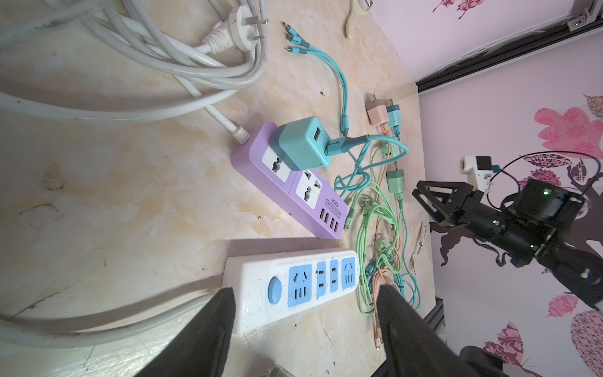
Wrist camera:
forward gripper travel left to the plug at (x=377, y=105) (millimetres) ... 374
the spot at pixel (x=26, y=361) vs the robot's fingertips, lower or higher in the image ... lower
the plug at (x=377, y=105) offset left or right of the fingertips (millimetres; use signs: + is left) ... -151
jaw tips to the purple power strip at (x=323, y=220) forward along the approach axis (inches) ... 5
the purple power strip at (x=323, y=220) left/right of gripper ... right
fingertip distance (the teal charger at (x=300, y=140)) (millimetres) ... 116
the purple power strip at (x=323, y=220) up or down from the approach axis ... down
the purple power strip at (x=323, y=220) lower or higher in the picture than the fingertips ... higher
